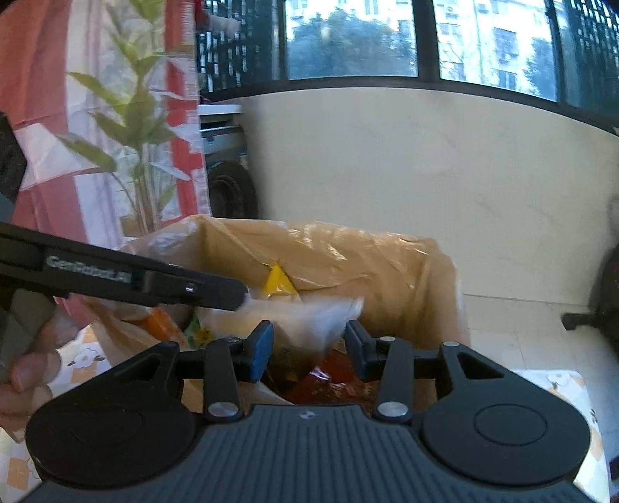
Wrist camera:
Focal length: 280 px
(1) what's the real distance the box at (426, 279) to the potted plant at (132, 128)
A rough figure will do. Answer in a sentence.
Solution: The actual distance between the box at (426, 279) and the potted plant at (132, 128) is close to 0.66 metres.
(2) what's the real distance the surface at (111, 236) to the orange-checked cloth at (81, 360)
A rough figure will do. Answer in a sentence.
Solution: The actual distance between the surface at (111, 236) and the orange-checked cloth at (81, 360) is close to 0.29 metres.
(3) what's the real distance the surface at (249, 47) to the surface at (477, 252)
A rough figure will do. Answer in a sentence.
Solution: The actual distance between the surface at (249, 47) and the surface at (477, 252) is close to 1.66 metres.
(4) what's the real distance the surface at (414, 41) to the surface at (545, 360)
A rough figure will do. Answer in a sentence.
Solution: The actual distance between the surface at (414, 41) and the surface at (545, 360) is close to 1.58 metres.
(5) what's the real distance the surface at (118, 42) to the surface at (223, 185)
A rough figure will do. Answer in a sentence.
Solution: The actual distance between the surface at (118, 42) and the surface at (223, 185) is close to 0.86 metres.
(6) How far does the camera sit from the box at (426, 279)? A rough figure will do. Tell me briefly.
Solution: The depth of the box at (426, 279) is 0.23 metres.
